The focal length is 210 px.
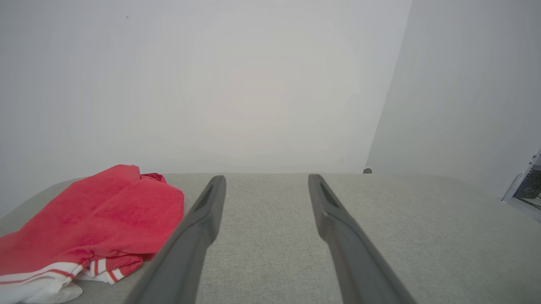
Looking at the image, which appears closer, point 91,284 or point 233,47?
point 91,284

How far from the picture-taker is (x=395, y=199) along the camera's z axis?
1.166 ft

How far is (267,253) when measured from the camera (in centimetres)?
25.4

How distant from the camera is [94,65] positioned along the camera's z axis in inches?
18.72

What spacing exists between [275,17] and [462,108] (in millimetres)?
671

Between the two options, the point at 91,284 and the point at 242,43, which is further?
the point at 242,43

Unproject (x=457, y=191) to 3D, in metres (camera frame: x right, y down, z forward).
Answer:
(0.366, 0.089, 0.389)

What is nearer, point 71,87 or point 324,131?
point 71,87

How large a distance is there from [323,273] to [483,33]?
909 mm

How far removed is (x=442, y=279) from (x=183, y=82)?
62.7 cm

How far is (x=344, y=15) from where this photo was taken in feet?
1.788

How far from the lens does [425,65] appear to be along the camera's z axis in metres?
0.669

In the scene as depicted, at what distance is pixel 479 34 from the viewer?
62.7 centimetres

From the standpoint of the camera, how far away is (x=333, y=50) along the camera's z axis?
23.00 inches

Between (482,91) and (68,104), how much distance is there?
123.2 centimetres

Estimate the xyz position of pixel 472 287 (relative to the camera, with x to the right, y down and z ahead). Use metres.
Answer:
(0.235, 0.165, 0.224)

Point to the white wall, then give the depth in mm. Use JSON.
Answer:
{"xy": [253, 84], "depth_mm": 593}

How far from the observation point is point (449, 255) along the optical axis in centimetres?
25.9
